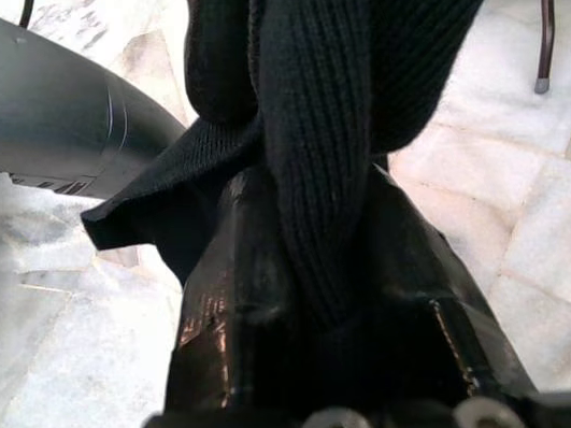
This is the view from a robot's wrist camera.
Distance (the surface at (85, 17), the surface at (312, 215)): 52.1 inches
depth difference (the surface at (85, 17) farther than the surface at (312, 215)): 42.8 inches
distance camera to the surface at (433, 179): 34.7 inches
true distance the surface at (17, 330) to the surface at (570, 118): 47.0 inches
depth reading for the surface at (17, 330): 33.7 inches
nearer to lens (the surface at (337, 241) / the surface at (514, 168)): the surface at (337, 241)
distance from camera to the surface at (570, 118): 35.3 inches
